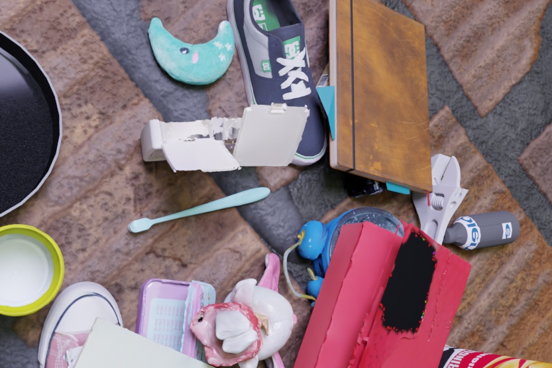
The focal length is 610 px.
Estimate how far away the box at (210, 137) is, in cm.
62.5
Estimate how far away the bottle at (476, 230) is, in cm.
80.5
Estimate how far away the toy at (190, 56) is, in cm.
71.5
